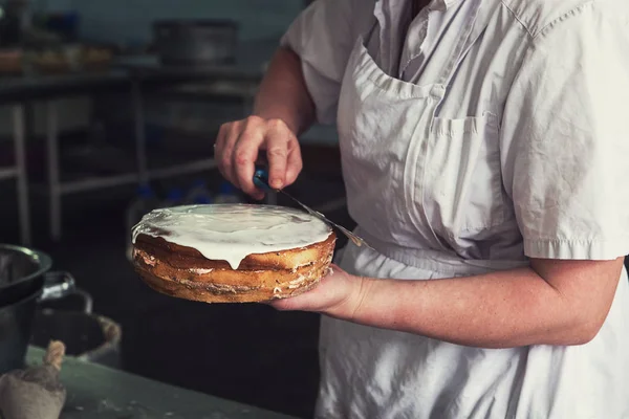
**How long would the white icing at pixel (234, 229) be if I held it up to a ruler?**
0.26 meters

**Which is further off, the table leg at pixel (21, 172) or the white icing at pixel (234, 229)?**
The table leg

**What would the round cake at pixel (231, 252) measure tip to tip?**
0.25 meters

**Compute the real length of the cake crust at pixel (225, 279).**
0.24 meters

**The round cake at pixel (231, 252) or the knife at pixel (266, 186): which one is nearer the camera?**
The round cake

